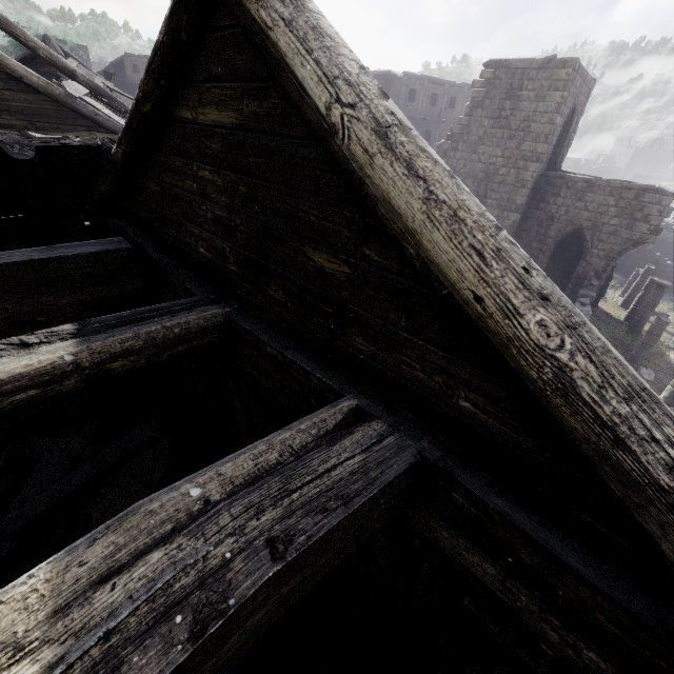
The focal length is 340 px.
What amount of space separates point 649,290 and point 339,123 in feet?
83.3

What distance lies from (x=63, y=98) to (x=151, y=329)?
9.87 metres

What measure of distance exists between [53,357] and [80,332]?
0.43 meters

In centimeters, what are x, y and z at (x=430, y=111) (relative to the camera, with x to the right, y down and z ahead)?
(834, -2022, 3017)

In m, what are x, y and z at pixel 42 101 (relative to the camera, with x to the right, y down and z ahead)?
(-7.40, -5.91, 8.47)

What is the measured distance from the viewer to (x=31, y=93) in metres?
8.31

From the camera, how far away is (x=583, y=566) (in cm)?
146

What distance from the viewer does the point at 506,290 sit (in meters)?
1.38

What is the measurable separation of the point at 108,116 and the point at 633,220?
2181 centimetres

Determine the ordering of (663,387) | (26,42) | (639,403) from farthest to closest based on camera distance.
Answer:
(663,387) → (26,42) → (639,403)

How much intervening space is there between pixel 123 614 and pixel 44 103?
12048 millimetres

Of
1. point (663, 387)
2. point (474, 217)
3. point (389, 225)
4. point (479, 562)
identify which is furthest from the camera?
point (663, 387)

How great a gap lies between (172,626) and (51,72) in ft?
86.3

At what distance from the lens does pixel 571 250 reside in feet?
68.8

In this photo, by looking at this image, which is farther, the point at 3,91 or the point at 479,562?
the point at 3,91

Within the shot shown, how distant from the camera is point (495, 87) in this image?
56.5 feet

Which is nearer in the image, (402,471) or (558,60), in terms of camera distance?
(402,471)

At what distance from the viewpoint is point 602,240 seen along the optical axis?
17.3 meters

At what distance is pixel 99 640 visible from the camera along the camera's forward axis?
109 cm

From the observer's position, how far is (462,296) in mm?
1460

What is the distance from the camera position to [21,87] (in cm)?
820

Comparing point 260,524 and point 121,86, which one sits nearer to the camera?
point 260,524

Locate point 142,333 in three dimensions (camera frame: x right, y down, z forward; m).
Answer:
(-1.57, -0.03, 2.73)
